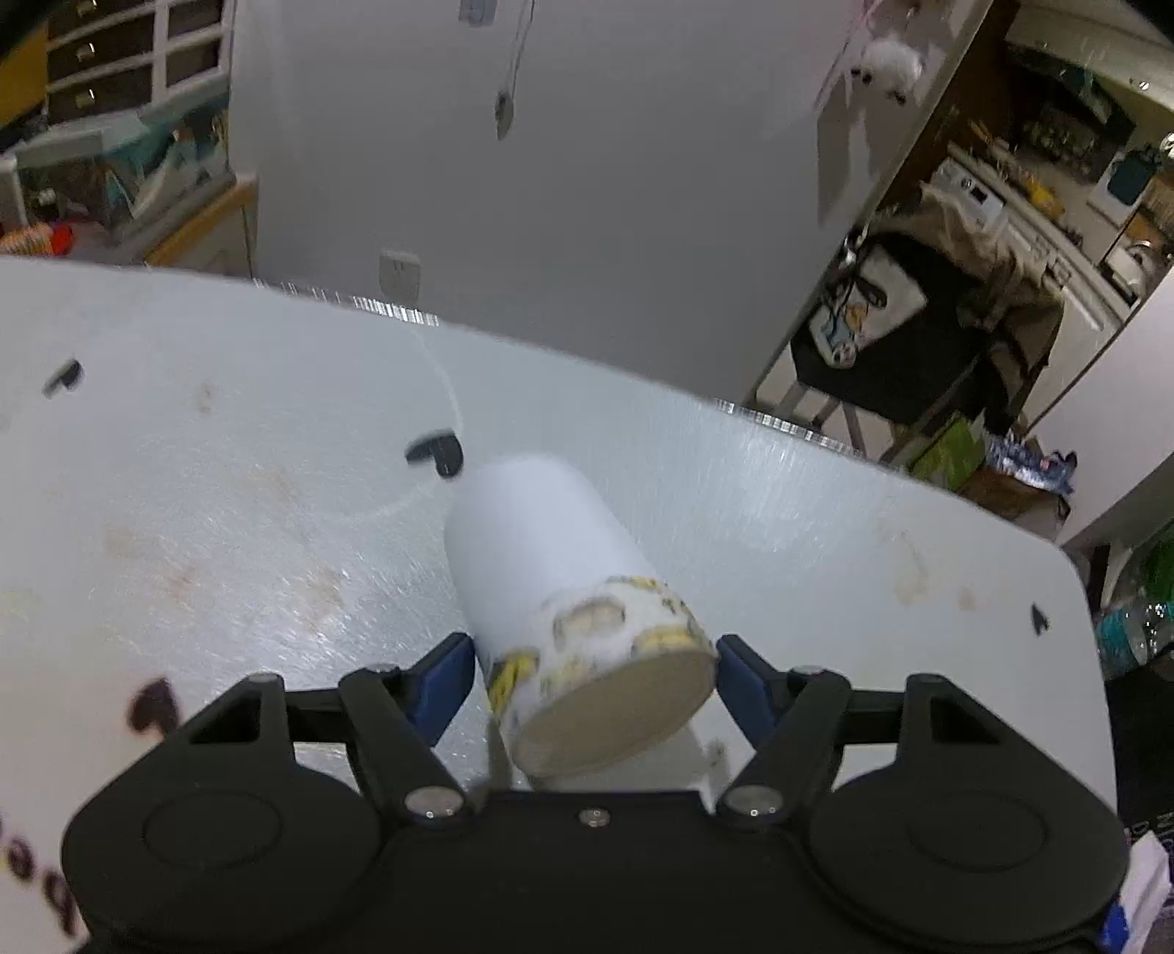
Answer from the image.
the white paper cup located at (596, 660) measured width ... 49 millimetres
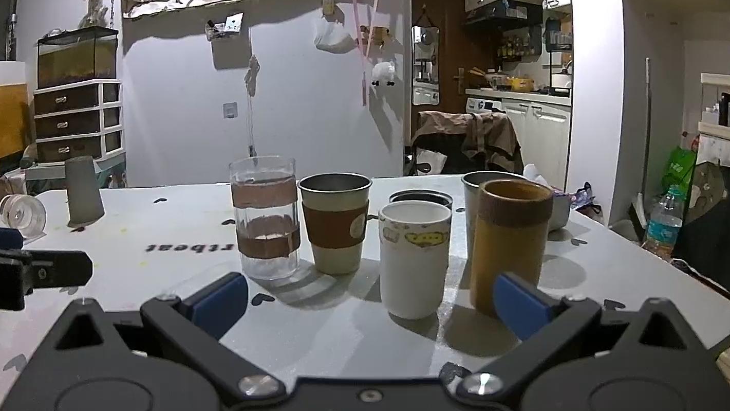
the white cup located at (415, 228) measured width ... 60 millimetres
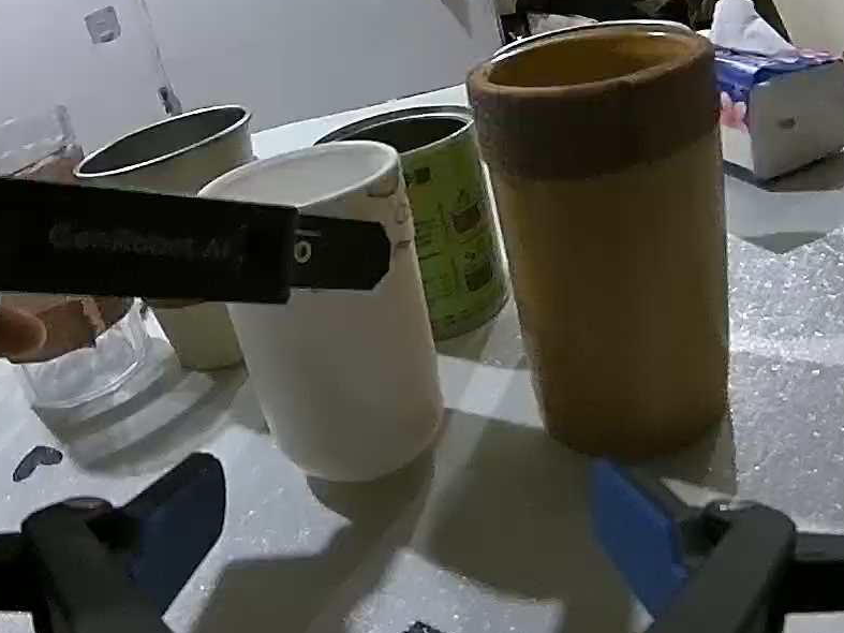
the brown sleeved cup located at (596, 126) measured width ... 63 millimetres
